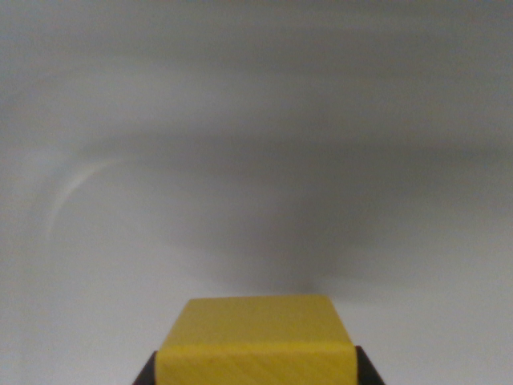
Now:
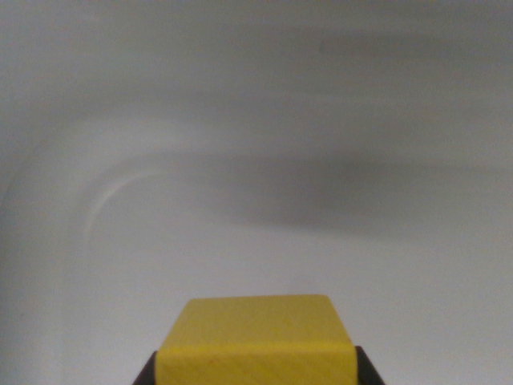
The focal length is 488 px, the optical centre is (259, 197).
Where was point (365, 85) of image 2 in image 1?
[387, 46]
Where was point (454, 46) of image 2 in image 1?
[495, 0]
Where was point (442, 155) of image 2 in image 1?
[480, 132]
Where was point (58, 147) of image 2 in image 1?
[11, 121]
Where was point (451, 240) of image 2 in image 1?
[491, 236]
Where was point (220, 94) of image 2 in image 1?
[209, 56]
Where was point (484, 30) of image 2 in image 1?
out of view
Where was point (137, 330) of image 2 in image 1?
[109, 343]
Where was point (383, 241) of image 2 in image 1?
[408, 237]
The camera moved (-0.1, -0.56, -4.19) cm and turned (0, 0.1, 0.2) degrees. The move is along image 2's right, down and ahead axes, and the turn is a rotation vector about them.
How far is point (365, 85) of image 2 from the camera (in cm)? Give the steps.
Match in image 1: (387, 46)
Lens distortion: small
Corrected for the turn = (387, 46) rotated by (0, -0.1, -0.2) degrees = (386, 46)
Disparity in y = 46 − 85 = -39 px
Pixels from centre = 46 − 197 = -151 px
Depth = (focal length × move down − pixels from centre × move ahead) ÷ disparity = (488 × (-0.56) − (-151) × (-4.19)) ÷ (-39) = (-273.28 − 632.69) ÷ (-39) = -905.97 ÷ (-39) = 23.2 cm
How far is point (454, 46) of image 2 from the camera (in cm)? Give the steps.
Match in image 1: (495, 0)
Lens distortion: small
Corrected for the turn = (495, 0) rotated by (0, -0.1, -0.2) degrees = (493, -1)
Disparity in y = -1 − 46 = -47 px
Pixels from centre = -1 − 197 = -198 px
Depth = (focal length × move down − pixels from centre × move ahead) ÷ disparity = (488 × (-0.56) − (-198) × (-4.19)) ÷ (-47) = (-273.28 − 829.62) ÷ (-47) = -1102.9 ÷ (-47) = 23.5 cm
